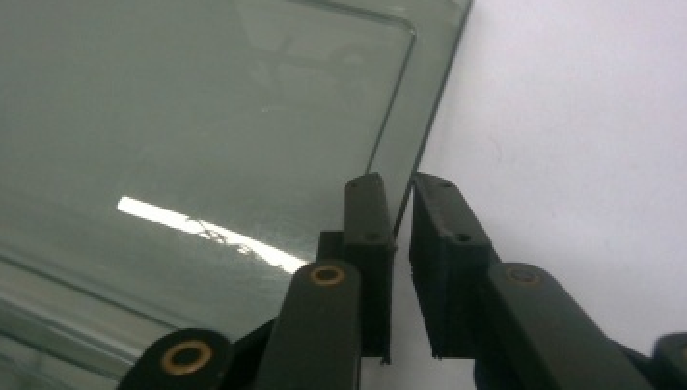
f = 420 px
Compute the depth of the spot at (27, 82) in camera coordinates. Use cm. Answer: 15.3 cm
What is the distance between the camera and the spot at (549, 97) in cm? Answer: 12.4 cm
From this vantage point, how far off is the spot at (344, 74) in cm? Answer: 13.4 cm
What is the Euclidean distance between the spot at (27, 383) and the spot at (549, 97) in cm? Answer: 17.1 cm
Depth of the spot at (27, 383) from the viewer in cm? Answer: 12.0 cm
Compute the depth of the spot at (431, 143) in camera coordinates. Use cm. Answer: 12.8 cm
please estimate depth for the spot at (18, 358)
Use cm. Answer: 12.4 cm
